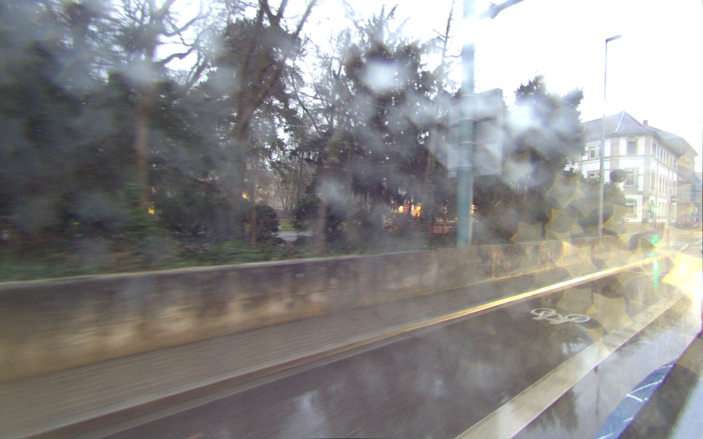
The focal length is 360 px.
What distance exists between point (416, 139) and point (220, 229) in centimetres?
775

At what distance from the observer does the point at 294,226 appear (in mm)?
14700

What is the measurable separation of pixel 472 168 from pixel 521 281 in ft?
8.83

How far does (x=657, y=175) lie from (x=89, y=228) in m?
60.9

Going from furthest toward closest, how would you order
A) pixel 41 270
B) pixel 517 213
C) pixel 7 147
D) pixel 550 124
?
pixel 550 124, pixel 517 213, pixel 7 147, pixel 41 270

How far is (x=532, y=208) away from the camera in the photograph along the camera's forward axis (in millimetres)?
13218

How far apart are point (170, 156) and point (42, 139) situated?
1.99m

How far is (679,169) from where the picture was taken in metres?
58.4

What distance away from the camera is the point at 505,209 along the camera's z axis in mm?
12581

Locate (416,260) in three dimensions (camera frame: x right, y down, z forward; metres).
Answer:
(1.23, 0.77, 6.44)

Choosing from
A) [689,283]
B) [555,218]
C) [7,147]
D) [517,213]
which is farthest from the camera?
[555,218]

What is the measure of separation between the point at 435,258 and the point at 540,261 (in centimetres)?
470

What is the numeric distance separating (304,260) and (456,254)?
3033 mm

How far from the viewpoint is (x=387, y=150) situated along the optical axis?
1277cm

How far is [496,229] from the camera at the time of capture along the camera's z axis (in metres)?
11.7

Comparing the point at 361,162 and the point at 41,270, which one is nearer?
the point at 41,270

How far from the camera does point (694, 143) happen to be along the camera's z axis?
65.3 meters

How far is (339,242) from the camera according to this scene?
13.7 m

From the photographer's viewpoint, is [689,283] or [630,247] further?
[630,247]

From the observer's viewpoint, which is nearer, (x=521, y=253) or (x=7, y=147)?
(x=7, y=147)

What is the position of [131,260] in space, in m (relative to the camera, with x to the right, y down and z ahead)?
(-3.35, 0.67, 5.66)

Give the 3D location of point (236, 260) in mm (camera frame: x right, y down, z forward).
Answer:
(-1766, 694, 5803)

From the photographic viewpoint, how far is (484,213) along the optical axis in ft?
39.7
